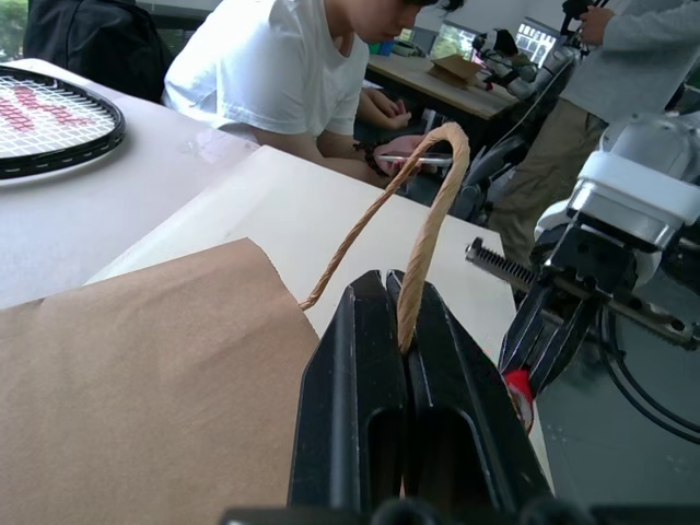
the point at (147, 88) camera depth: 803 mm
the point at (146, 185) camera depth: 456 mm
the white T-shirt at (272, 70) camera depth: 721 mm
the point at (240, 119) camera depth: 748 mm
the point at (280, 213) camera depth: 493 mm
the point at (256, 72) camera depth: 722 mm
